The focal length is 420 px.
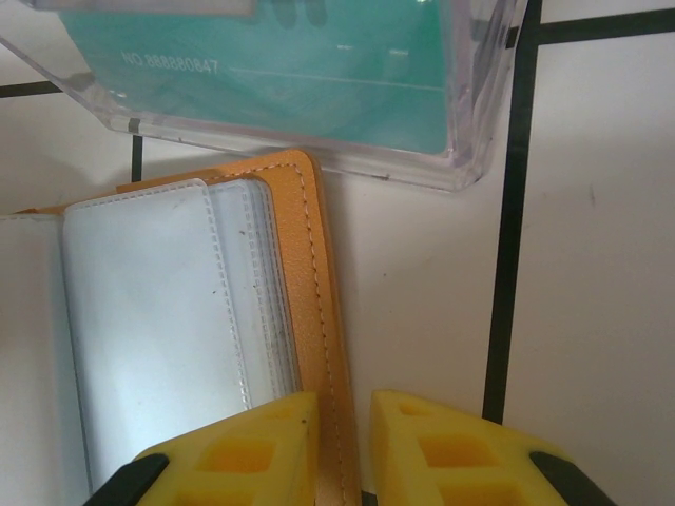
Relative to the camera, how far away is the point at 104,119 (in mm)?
119

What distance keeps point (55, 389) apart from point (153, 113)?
7.8cm

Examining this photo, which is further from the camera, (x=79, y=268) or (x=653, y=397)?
(x=79, y=268)

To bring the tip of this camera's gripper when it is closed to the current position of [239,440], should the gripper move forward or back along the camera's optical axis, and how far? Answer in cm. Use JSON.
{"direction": "back", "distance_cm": 2.3}

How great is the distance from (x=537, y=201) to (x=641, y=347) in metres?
0.031

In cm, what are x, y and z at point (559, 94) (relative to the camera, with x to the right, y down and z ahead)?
(4.1, -3.0, 7.6)

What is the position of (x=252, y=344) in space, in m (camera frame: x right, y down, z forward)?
(-0.019, 0.019, 0.092)

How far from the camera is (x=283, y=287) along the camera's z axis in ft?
0.299

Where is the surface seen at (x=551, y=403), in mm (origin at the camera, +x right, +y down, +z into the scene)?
(41, 28, 78)

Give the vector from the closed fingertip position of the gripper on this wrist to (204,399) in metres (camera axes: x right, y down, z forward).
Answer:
(-0.033, -0.001, 0.004)

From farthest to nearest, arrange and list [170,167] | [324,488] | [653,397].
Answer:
[170,167] > [324,488] > [653,397]

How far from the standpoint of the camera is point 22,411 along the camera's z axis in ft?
0.361

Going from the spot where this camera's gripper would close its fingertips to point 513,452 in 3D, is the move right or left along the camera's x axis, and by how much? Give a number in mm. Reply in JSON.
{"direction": "right", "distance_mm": 25}

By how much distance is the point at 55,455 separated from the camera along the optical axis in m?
0.111

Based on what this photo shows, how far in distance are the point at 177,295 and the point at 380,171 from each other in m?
0.054

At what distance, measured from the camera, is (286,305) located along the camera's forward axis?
9.1 cm

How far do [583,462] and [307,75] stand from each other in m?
0.086

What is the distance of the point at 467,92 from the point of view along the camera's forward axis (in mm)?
63

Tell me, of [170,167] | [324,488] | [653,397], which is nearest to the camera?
[653,397]

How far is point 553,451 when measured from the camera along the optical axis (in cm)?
6.4

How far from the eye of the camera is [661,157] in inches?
2.76

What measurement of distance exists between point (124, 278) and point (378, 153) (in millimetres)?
68

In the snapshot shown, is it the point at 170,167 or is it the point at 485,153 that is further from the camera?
the point at 170,167

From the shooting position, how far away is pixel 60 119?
129mm

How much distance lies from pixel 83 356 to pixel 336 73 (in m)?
0.099

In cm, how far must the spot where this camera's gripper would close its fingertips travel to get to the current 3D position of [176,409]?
4.2
